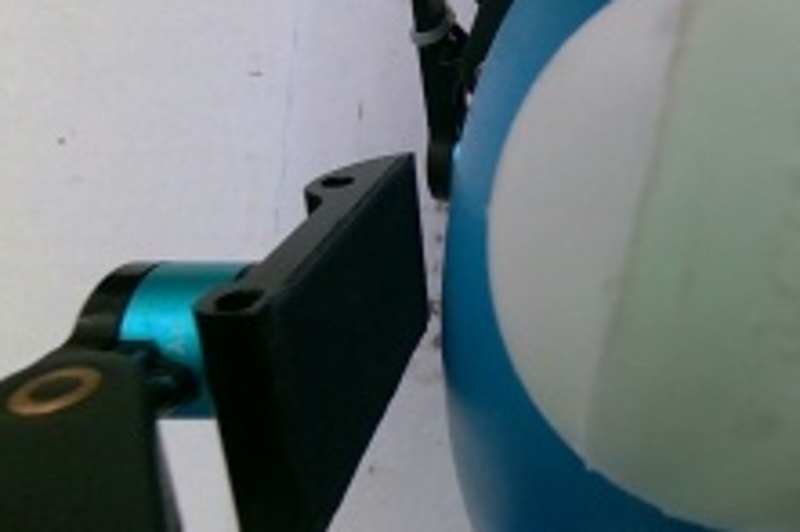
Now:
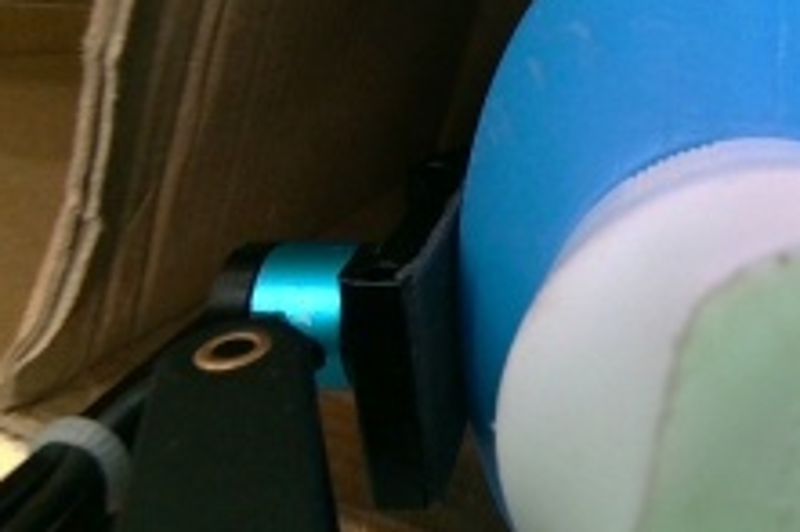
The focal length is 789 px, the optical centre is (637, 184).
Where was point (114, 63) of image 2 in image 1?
out of view
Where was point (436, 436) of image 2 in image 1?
on the gripper
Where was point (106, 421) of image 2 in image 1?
on the gripper
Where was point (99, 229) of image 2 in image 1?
out of view
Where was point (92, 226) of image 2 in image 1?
out of view
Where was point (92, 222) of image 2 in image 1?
out of view
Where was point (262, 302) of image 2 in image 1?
on the gripper
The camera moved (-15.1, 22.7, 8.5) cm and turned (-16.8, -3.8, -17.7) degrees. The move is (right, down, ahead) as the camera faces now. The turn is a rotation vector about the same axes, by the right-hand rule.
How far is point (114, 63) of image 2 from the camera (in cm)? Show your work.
Same point in image 1: out of view, so can't triangulate
Estimated depth ≈ 8.5 cm
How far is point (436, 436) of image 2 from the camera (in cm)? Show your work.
Same point in image 1: it moves with the camera, so can't triangulate
Estimated depth ≈ 8.4 cm
